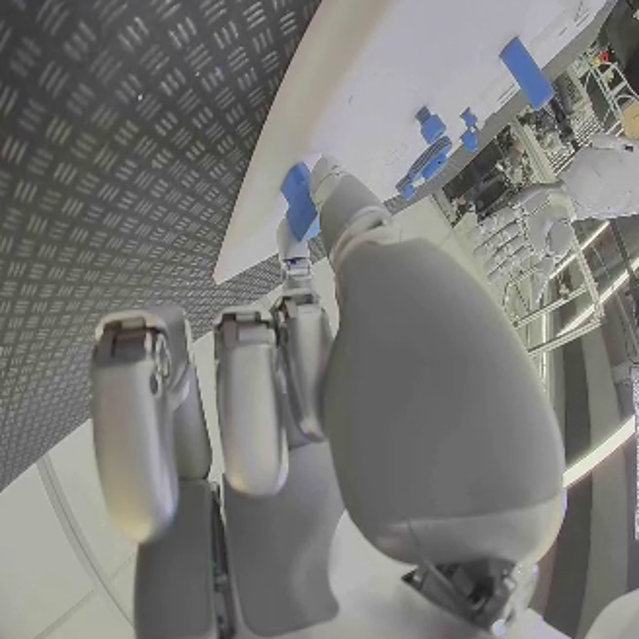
- Distance of point [199, 248] from the lens?
Options: 3 inches | 5 inches
- 5 inches
- Find the distance between point [205, 172] and the camera.
Options: 2 inches | 1 inch | 4 inches | 8 inches
- 4 inches
- Now find how far point [248, 59] is from point [248, 217].
Options: 3 inches | 6 inches
- 3 inches
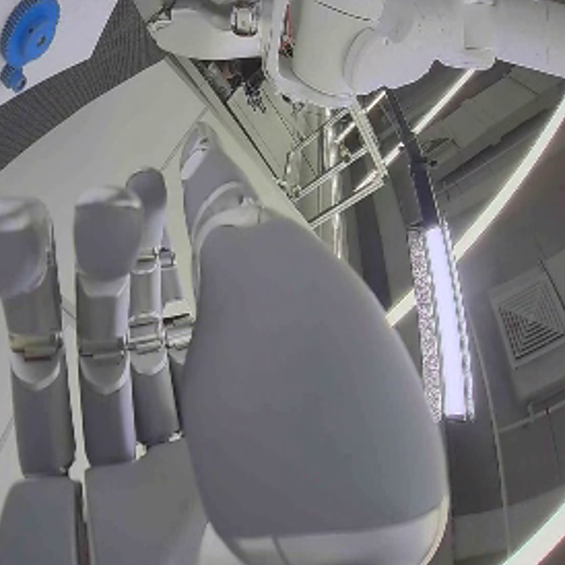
- Distance of point [421, 227] from the lens?
Options: 12 inches | 55 inches | 26 inches
- 26 inches
- Find the distance between point [3, 403] and the camera.
Options: 28 inches | 15 inches
- 28 inches
- Now find how far point [419, 269] is from point [3, 403].
Options: 127 inches | 272 inches | 59 inches | 27 inches
- 59 inches
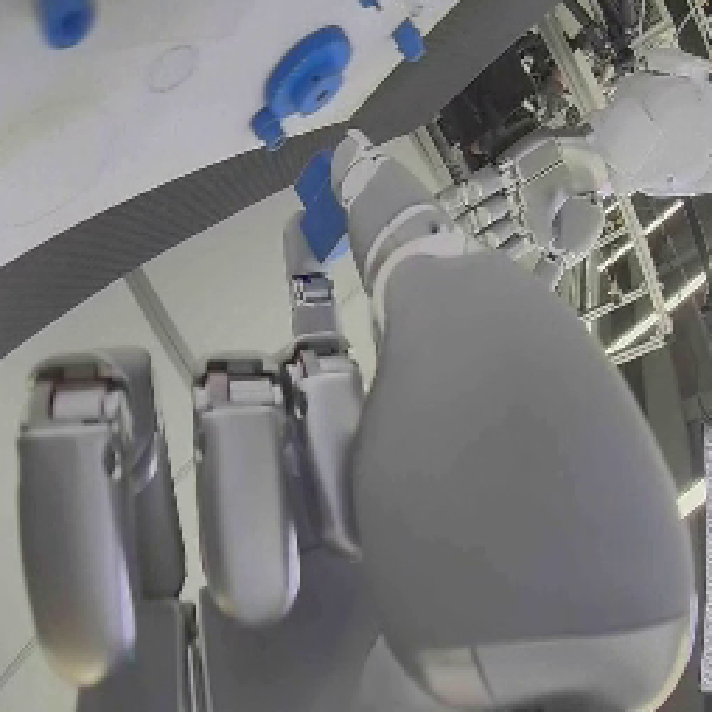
- Distance of point [93, 245] from the lens?
Options: 6 inches | 9 inches
- 9 inches
- Find the distance between point [511, 18] and the camera.
Options: 16 inches | 7 inches
- 16 inches
- Now find how far point [194, 138] is from point [57, 186].
Options: 2 inches | 4 inches
- 4 inches
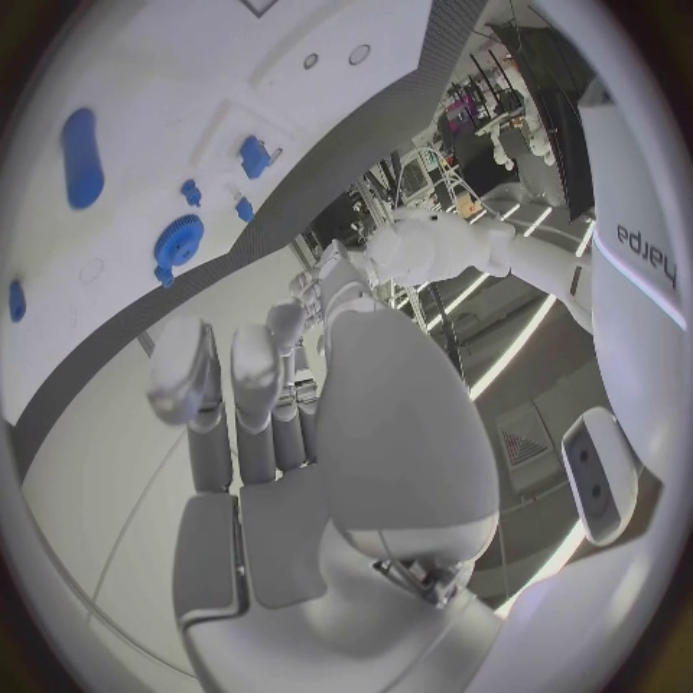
- Distance of point [329, 184] from the lens?
Options: 12 inches | 17 inches
- 17 inches
- Find the distance between point [475, 324] and the camera.
Options: 194 inches | 75 inches | 121 inches
- 121 inches
- Now find how far point [256, 237] is from point [194, 217].
Options: 10 inches | 6 inches
- 10 inches
